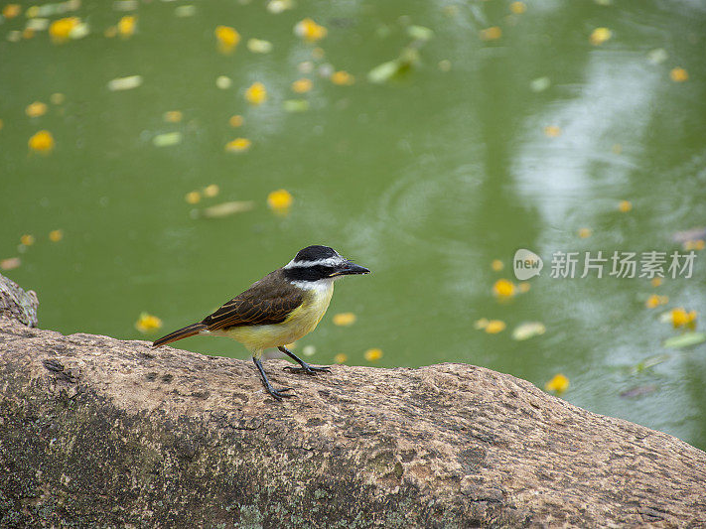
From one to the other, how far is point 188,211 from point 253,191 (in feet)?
1.94

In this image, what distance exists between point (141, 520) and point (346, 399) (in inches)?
36.0

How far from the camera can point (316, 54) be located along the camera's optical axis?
45.6 feet

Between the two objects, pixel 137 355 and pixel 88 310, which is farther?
pixel 88 310

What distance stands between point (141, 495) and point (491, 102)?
8805mm

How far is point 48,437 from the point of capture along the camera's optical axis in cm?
447

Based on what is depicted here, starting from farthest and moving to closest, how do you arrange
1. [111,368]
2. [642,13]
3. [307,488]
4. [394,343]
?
1. [642,13]
2. [394,343]
3. [111,368]
4. [307,488]

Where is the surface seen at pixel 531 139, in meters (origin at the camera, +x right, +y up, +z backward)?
(1.48, 1.04, -11.86)

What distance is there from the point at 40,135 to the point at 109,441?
829 cm

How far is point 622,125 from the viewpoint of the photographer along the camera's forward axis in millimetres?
12136

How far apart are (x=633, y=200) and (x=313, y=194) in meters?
2.44

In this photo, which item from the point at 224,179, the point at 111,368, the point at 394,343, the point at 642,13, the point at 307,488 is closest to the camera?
the point at 307,488

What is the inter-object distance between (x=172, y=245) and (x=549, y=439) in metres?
5.95

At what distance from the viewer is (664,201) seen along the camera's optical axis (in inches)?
417

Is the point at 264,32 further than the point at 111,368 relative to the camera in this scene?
Yes

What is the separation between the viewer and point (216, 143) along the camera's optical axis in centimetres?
1209

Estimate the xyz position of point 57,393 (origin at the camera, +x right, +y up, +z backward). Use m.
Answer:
(-0.96, -0.42, -4.62)

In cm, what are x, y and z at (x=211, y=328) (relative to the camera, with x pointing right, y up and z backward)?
(-51, -23, -516)

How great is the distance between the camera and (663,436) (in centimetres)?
519

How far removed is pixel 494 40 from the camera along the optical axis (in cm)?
1406

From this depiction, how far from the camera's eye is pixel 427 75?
13.3 m

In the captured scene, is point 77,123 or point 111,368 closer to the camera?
point 111,368

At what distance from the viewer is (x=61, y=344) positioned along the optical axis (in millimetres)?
5109
